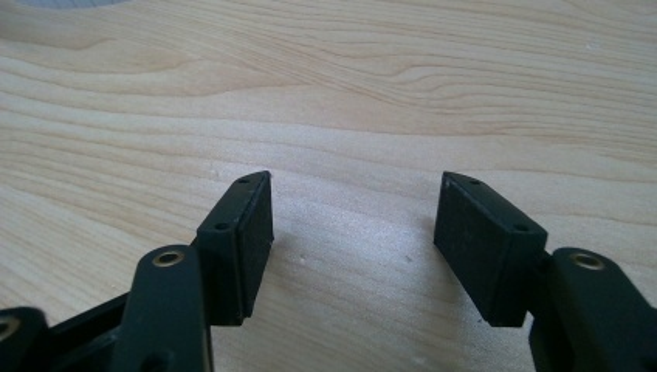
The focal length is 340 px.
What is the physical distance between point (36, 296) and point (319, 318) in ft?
0.295

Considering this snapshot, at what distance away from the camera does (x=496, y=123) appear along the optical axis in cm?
13.0

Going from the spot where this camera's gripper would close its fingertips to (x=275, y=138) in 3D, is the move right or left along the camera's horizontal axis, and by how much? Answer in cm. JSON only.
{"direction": "left", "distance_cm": 2.9}

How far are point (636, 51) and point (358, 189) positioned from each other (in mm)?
139

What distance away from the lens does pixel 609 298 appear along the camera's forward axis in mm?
55

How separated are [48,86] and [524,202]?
207 millimetres

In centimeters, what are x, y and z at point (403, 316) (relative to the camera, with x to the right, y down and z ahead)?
(2.2, 3.8, 9.7)

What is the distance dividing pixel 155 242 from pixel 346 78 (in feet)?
0.323

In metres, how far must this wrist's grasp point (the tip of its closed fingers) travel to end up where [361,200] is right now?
0.005

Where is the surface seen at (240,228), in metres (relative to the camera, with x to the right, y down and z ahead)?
(-0.018, 0.009, 0.070)

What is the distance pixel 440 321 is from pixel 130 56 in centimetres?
17.6

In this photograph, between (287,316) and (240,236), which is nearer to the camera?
(240,236)

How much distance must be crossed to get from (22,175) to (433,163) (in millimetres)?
157

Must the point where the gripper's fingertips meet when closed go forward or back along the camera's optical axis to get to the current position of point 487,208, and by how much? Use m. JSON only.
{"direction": "back", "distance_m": 0.038}

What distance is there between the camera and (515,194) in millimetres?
115

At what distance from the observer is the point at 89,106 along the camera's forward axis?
147 millimetres

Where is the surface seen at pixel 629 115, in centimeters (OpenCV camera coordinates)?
(11.7, -2.7, 12.9)

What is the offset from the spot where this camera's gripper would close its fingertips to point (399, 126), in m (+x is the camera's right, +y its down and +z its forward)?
(0.019, -0.030, 0.019)

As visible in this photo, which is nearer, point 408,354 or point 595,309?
point 595,309

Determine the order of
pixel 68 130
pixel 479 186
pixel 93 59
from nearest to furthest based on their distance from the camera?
pixel 479 186
pixel 68 130
pixel 93 59

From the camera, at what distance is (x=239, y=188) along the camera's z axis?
8.6 cm

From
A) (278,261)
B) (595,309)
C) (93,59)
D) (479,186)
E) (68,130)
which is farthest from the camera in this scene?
(93,59)

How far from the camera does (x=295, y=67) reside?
151mm

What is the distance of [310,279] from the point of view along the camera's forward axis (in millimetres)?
103

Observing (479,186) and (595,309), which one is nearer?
(595,309)

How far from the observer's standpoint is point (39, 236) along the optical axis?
4.56 inches

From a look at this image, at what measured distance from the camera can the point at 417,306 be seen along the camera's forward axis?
9.8 cm
